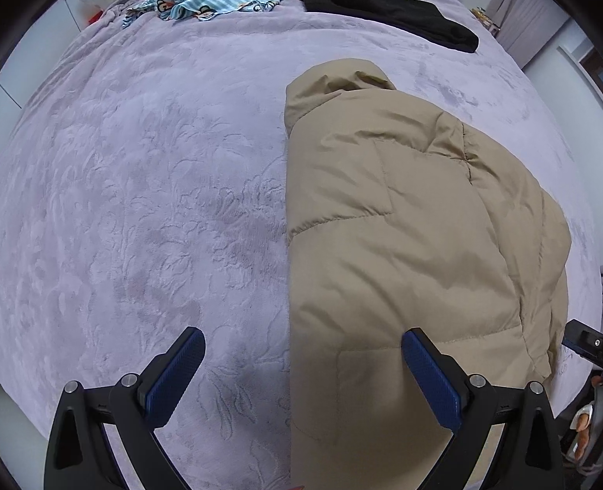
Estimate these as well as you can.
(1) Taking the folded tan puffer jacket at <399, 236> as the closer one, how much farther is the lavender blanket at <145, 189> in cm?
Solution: 9.4 cm.
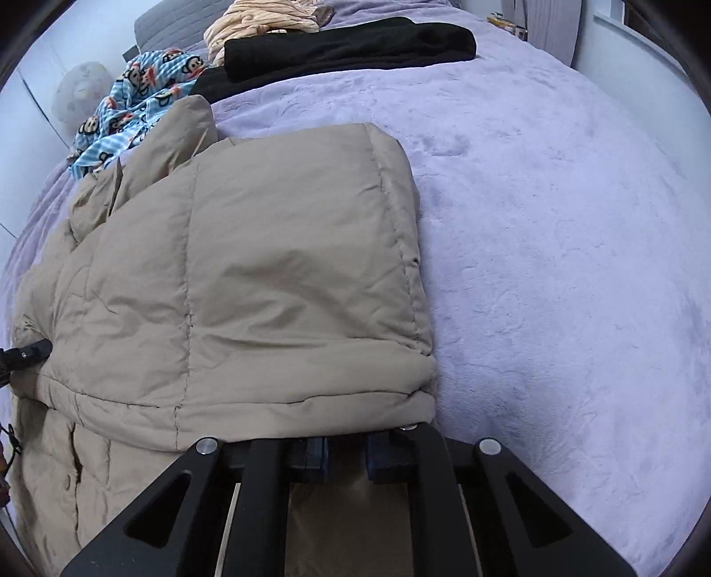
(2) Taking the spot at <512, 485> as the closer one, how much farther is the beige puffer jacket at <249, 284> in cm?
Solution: 4.4 cm.
